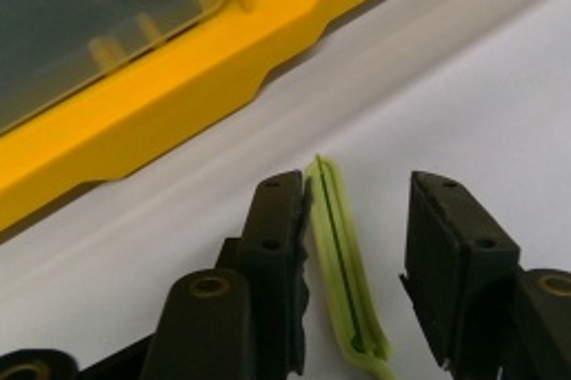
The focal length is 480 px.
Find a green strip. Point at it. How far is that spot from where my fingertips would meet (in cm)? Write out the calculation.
Where the fingertips would meet: at (368, 241), depth ~ 11.2 cm
Green strip: at (349, 270), depth ~ 12.1 cm
Ahead = object depth - fingertip depth = 12.1 - 11.2 = 0.9 cm
Right of the fingertips ~ -0.4 cm
Down from the fingertips ~ 0.8 cm
Straight-line distance = sqrt(ahead**2 + right**2 + down**2) = sqrt(0.9**2 + (-0.4)**2 + 0.8**2) = 1.3 cm
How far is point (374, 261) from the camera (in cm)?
12.9
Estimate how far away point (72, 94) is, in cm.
12.7
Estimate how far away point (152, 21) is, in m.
0.124
